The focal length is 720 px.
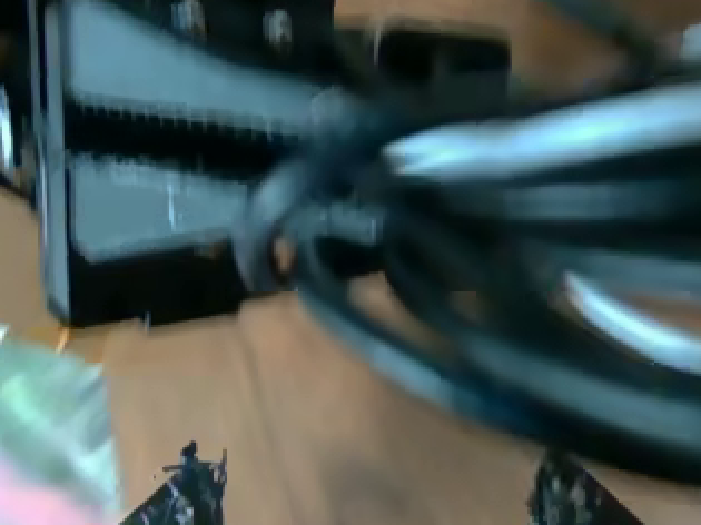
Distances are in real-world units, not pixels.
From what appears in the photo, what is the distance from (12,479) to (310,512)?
65.1 cm

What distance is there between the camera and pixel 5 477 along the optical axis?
880 mm

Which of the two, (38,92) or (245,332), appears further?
(245,332)

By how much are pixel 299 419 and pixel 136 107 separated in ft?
1.012

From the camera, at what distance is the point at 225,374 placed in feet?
1.726

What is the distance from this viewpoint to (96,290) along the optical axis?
16.1 cm

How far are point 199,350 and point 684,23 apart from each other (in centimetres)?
43.4

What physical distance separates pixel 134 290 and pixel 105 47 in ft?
0.190

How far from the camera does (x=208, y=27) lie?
153mm

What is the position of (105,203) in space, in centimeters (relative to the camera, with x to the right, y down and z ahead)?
(-4.9, -1.2, 14.4)

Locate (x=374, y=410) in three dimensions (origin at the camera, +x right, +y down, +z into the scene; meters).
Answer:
(0.013, 0.074, 0.363)

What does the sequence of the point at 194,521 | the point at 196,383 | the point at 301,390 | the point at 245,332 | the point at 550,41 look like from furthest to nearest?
the point at 196,383, the point at 245,332, the point at 301,390, the point at 550,41, the point at 194,521

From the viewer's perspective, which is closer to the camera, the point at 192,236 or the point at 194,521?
the point at 194,521

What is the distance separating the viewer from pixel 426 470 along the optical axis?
0.318m

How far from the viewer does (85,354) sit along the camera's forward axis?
2.800 feet

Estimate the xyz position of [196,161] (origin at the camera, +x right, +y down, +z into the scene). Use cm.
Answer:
(-2.9, -1.9, 13.9)

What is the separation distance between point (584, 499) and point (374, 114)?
0.203ft

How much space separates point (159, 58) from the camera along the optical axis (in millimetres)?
133

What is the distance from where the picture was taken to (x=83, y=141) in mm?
147

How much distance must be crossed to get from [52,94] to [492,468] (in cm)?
21.5

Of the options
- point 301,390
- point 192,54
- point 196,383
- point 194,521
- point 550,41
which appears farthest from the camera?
point 196,383

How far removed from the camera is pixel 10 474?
0.882 metres
